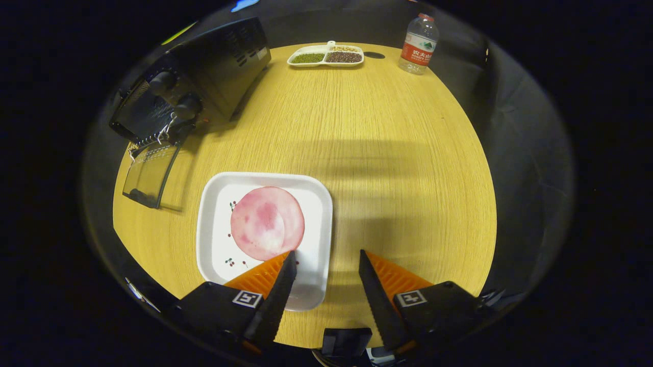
Which one's nearer, the point at (410, 297) or the point at (352, 227)? Reply in plain English. That would be the point at (410, 297).
Distance from camera to the point at (380, 93): does it exceed 0.14 m? (Y/N) Y
Depth reading at the point at (460, 247)? No need to be exact. Reply in plain English. Maybe 0.13 m.
What depth would a depth sensor at the camera report for the point at (241, 105)? No need to be exact. Reply in plain English. I'd estimate 0.22 m.
